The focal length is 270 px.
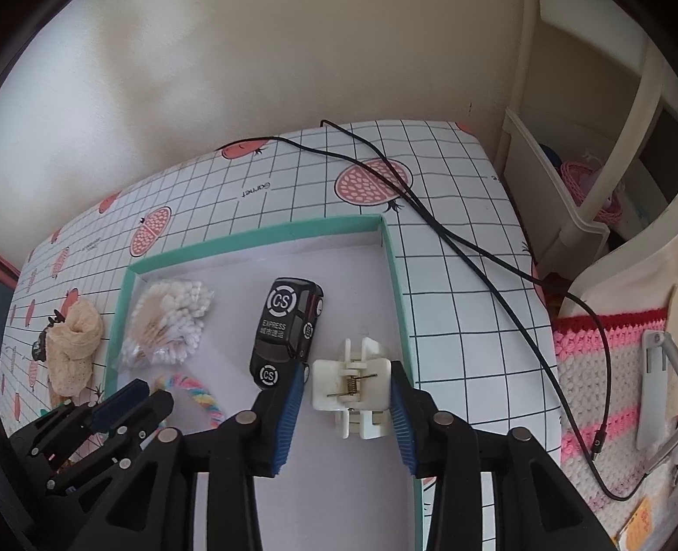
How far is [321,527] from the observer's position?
0.11 meters

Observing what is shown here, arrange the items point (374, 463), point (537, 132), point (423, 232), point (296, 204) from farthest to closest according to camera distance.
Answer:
point (537, 132), point (296, 204), point (423, 232), point (374, 463)

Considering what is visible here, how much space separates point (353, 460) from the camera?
12.8 centimetres

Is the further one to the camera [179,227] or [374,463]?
[179,227]

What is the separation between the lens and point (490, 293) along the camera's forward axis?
166mm

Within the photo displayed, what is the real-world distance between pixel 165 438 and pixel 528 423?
0.19m

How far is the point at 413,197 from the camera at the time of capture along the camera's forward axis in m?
0.21

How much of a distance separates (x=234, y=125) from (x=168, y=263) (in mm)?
261

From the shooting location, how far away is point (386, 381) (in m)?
0.11

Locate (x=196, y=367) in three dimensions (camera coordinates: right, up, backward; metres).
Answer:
(-0.105, -0.066, -0.169)

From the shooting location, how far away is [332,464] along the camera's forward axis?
0.422ft

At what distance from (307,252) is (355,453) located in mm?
141

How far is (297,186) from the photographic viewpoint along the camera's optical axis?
242mm

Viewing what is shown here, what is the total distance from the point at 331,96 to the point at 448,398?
36.8 cm

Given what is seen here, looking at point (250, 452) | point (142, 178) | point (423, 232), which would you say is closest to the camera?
point (250, 452)

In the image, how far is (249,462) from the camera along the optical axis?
0.189 ft

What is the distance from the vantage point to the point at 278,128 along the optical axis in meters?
0.35

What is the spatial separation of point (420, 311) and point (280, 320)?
8.9 centimetres

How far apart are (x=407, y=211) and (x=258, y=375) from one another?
6.42 inches

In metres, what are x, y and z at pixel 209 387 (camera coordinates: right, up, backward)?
(-0.091, -0.076, -0.161)

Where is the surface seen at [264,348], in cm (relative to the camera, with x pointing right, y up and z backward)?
(-4.2, -4.1, -14.5)

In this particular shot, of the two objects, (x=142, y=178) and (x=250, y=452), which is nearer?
(x=250, y=452)

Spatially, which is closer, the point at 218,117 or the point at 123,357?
the point at 123,357
